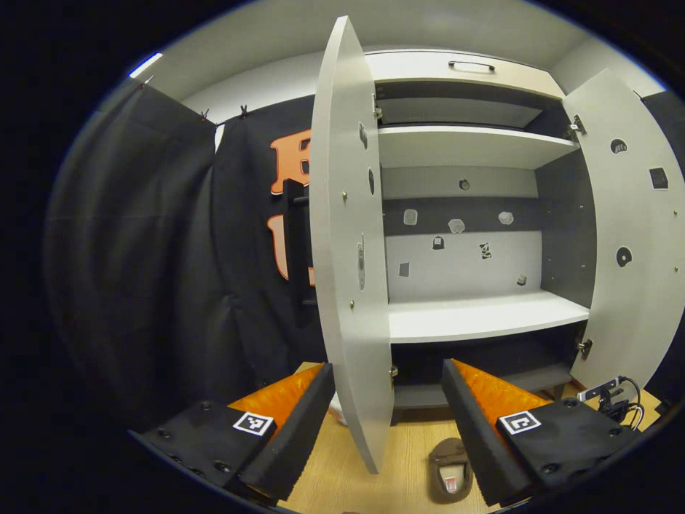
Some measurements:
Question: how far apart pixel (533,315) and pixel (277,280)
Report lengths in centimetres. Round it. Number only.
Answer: 100

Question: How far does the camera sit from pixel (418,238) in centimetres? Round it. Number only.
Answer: 61

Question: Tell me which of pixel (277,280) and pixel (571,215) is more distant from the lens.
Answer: pixel (277,280)

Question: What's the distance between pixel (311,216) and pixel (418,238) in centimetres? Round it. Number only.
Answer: 51

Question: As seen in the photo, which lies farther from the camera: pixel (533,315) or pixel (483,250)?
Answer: pixel (483,250)

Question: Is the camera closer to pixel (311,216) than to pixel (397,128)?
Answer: yep

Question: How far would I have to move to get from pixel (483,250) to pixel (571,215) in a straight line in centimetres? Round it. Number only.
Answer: 28

